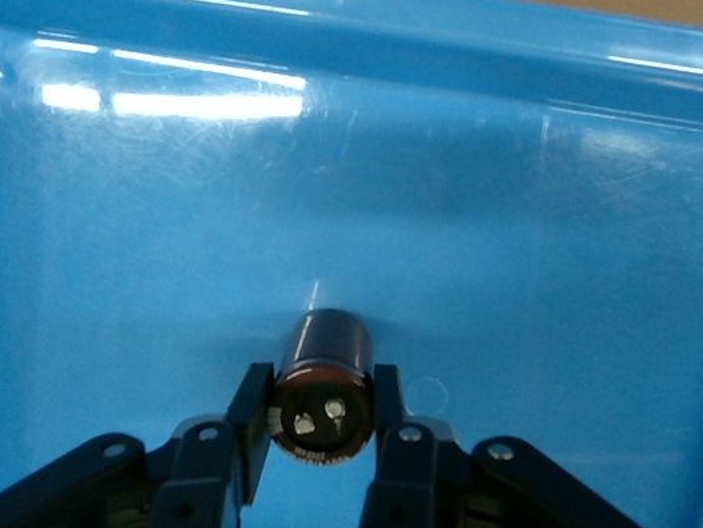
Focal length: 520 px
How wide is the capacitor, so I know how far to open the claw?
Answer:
2.7 centimetres
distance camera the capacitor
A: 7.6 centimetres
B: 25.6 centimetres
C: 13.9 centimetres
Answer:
C
